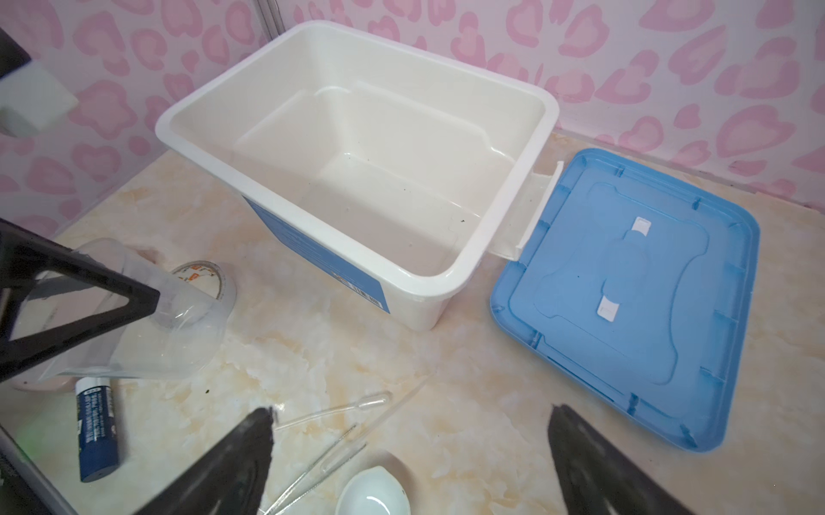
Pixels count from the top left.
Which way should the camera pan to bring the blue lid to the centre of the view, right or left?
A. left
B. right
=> B. right
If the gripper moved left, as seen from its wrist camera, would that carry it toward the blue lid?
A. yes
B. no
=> B. no
